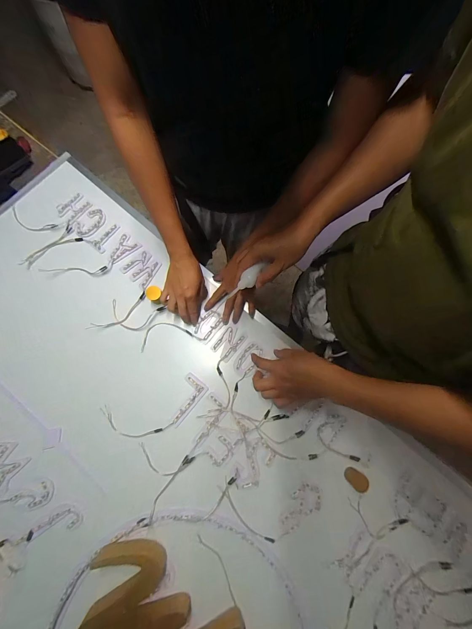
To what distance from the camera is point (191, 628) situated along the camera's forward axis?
0.476 m

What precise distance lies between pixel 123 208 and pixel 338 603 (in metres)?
0.987

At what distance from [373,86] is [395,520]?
748 mm

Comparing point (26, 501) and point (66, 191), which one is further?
point (66, 191)

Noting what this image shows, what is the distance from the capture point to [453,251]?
25.2 cm

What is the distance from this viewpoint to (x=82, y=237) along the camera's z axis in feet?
2.077

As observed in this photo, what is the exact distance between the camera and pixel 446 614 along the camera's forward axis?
1.608ft

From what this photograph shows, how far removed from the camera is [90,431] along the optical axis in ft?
1.824

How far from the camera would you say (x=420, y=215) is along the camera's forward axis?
274 millimetres

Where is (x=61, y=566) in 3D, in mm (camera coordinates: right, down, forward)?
(-342, 493, 497)

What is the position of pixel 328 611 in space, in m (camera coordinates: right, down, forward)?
(0.177, 0.571, 0.488)

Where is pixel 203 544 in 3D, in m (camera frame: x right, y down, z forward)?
(-0.065, 0.461, 0.509)

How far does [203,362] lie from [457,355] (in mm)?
444

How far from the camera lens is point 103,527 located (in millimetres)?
511

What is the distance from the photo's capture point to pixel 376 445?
1.777ft

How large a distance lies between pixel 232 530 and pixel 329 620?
24.1 cm

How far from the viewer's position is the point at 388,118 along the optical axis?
340mm

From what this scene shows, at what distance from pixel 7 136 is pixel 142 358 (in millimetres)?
698

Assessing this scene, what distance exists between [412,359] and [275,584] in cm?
50.7

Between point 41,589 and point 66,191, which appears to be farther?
point 66,191

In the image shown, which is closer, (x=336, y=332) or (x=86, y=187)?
(x=336, y=332)
